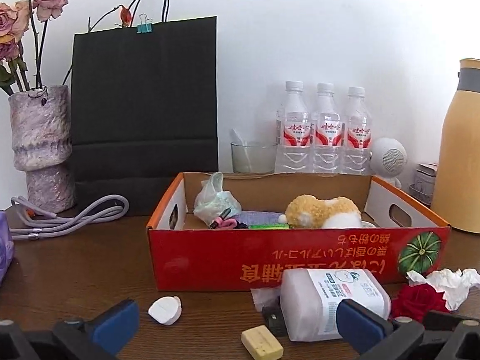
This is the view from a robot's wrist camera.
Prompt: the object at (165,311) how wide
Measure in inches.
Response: Best guess: 1.2 inches.

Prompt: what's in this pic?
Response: A cluttered dark wooden tabletop with an open cardboard box of small items, surrounded by bottles, a vase of flowers, a black bag and other odds and ends.

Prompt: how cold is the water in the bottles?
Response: Can't tell from a photo.

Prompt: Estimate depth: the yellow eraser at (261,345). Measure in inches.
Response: It's 8.8 inches away.

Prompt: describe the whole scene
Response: A brown table against a white wall holds an open box with a plush-looking item and a plastic bag inside. Behind it are a large black bag, three clear bottles with red and white labels and a tan jug, with a vase of flowers and a coiled cable on the left. In front are a translucent bottle lying on its side, a yellowish block, a small white object, a red flower and crumpled tissue, with gripper fingers at the bottom edge.

